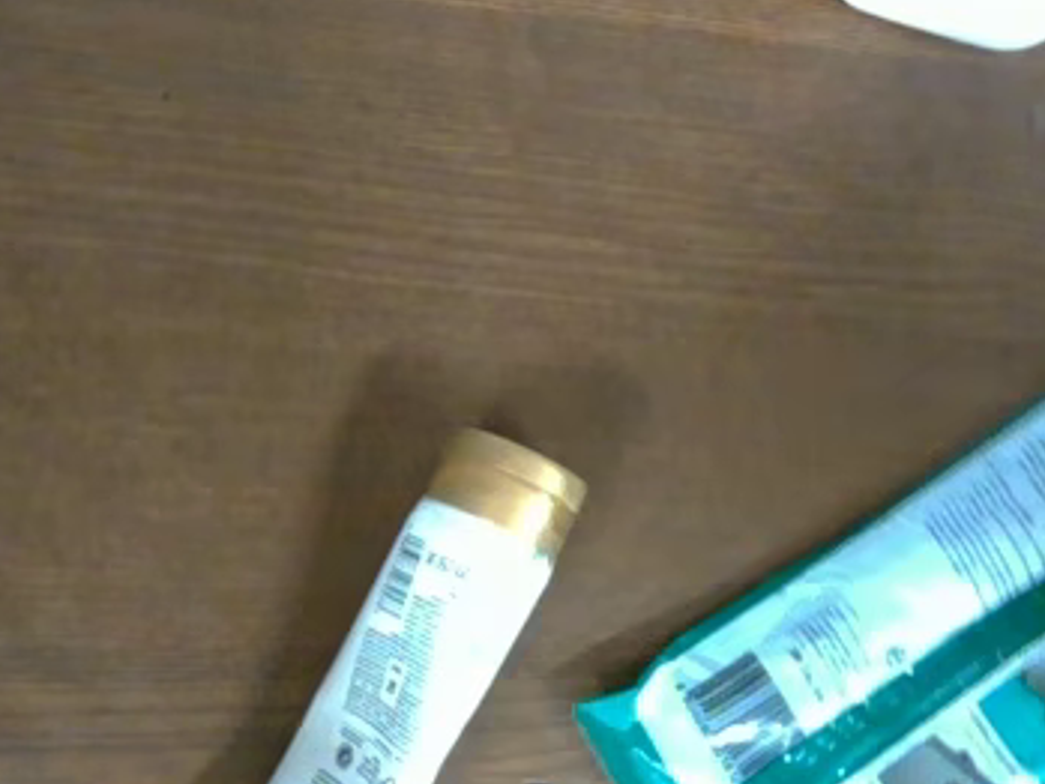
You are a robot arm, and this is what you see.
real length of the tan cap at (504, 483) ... 45 mm
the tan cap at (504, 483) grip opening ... 24 mm
